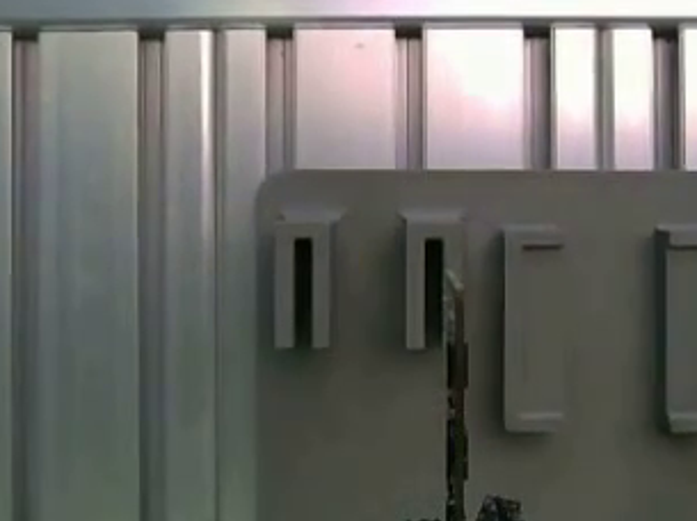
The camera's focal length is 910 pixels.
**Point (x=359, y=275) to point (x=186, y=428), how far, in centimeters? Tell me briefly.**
approx 7.2 centimetres

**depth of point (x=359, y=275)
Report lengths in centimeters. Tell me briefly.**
Close to 27.2 centimetres.

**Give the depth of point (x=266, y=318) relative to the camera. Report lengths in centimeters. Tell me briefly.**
Somewhere near 27.6 centimetres.

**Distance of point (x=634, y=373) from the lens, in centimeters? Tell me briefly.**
I'd estimate 27.0 centimetres.

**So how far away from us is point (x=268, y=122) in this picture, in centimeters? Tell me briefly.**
27.9 centimetres.

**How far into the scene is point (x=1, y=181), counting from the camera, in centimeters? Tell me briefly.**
Its depth is about 28.1 centimetres.

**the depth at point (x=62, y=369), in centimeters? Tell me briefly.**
28.5 centimetres from the camera.

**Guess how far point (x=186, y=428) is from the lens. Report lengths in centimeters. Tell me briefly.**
28.6 centimetres.

